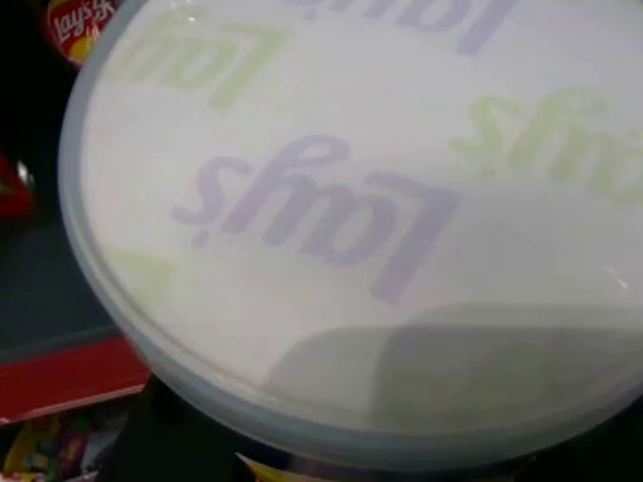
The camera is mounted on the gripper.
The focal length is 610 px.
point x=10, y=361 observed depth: 0.397m
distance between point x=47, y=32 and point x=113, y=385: 0.300m
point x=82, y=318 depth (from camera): 0.404m
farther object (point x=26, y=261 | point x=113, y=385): Point x=26, y=261
